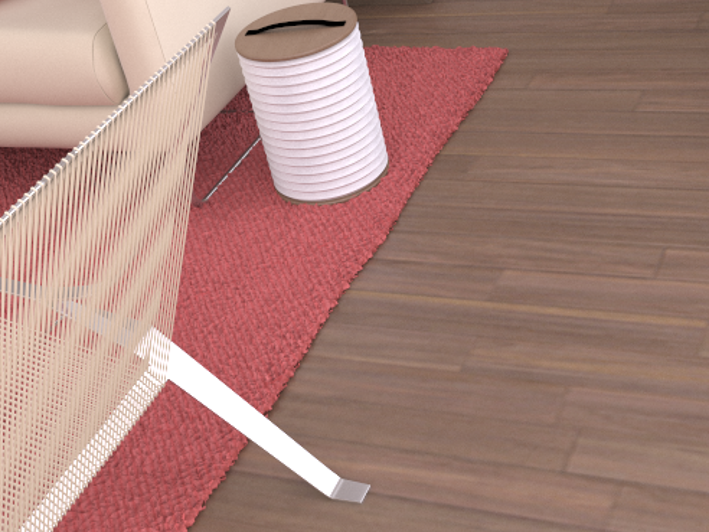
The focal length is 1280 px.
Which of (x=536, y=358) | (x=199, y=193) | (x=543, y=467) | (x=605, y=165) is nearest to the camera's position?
(x=543, y=467)

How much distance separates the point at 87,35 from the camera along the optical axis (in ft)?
7.84

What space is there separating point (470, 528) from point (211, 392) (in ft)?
1.36

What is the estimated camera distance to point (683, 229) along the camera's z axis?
220 cm

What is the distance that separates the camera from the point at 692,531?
5.42ft

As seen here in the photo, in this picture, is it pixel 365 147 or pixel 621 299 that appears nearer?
pixel 621 299

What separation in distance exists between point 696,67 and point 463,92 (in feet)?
1.61

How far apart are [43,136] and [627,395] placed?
1314mm

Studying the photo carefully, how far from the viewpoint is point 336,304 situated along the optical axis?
7.34 feet

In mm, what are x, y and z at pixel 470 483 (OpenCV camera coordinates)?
(163, 307, 1807)

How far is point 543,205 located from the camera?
2361mm

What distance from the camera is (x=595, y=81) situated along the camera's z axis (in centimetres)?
272

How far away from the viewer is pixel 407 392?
2001mm

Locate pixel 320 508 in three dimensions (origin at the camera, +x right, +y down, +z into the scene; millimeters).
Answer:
(-48, 345, 1828)

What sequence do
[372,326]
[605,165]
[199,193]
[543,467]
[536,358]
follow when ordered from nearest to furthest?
[543,467], [536,358], [372,326], [605,165], [199,193]

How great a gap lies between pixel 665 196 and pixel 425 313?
50cm

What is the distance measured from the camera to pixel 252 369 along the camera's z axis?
2.10m

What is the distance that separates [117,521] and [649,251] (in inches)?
38.7

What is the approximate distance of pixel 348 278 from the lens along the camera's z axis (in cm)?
227

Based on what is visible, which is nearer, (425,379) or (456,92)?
(425,379)

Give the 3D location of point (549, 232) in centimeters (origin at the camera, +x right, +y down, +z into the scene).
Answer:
(35, -6, 228)

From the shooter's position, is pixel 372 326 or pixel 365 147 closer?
pixel 372 326

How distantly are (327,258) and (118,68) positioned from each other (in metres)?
0.54
